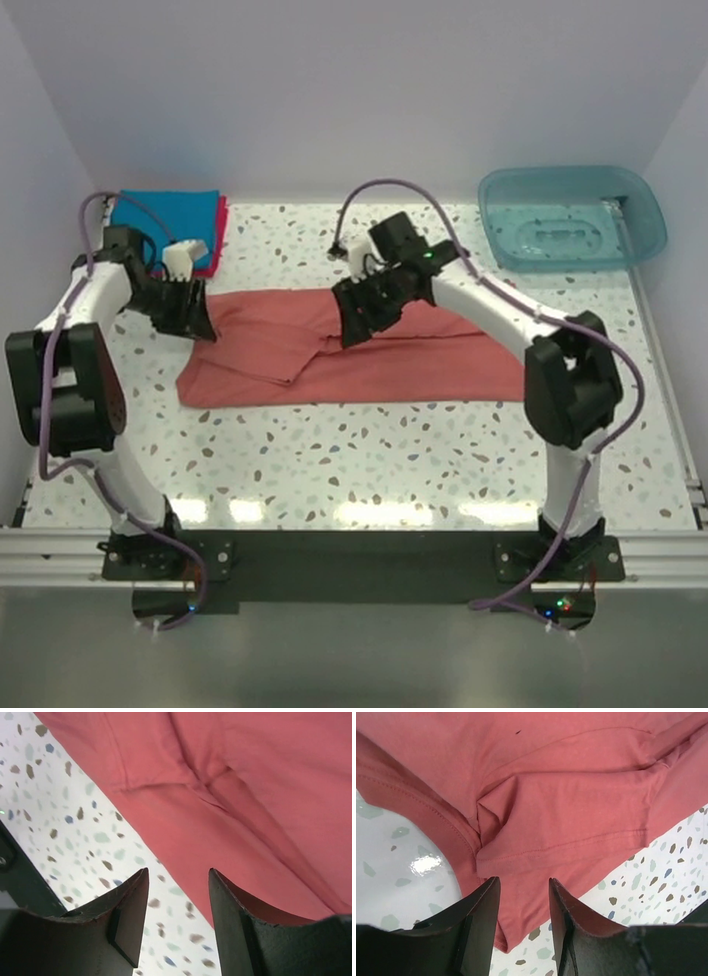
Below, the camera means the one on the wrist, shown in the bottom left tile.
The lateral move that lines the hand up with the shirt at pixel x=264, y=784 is 8 centimetres right.
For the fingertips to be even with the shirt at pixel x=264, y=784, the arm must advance 10 centimetres.
